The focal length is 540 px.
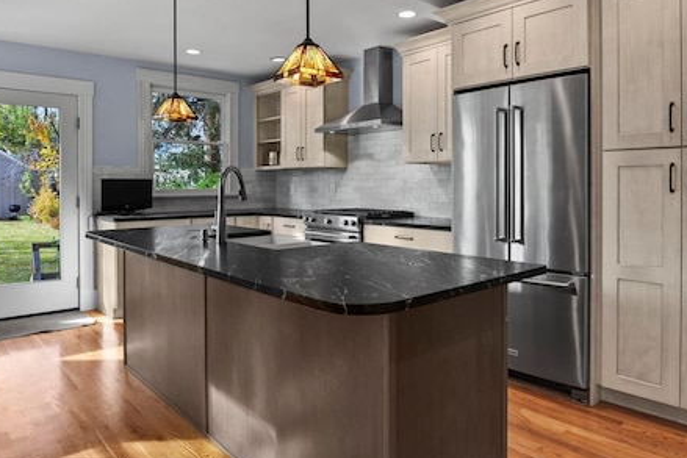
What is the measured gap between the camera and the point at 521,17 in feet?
10.2

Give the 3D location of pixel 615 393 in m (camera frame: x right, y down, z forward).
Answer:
(1.49, 0.89, 2.99)

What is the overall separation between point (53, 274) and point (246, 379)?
3.67 meters

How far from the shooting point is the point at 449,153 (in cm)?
404

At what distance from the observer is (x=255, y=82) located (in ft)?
20.8

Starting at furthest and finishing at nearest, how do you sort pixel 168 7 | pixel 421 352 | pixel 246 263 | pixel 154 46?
pixel 154 46 → pixel 168 7 → pixel 246 263 → pixel 421 352

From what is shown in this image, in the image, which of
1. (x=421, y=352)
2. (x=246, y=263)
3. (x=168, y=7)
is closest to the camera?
(x=421, y=352)

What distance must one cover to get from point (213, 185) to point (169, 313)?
338 centimetres

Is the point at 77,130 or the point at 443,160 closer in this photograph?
the point at 443,160

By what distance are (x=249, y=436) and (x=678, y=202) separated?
230cm

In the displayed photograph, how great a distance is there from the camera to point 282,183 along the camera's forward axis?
21.4ft

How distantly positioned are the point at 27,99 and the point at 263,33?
2.24 meters

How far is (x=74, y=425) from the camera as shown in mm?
2818

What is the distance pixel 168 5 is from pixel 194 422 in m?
2.83

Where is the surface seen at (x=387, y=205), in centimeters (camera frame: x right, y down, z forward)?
(42, -23, 517)

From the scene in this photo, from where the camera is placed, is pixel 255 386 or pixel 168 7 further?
pixel 168 7

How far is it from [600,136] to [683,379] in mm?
1281

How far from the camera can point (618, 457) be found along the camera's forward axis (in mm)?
2427

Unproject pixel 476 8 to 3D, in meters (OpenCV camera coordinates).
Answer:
(0.85, -1.41, 3.31)

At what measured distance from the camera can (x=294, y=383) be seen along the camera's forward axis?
1993 mm

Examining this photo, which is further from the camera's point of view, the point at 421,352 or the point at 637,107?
the point at 637,107

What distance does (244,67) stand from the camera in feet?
19.0

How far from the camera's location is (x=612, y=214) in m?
2.86
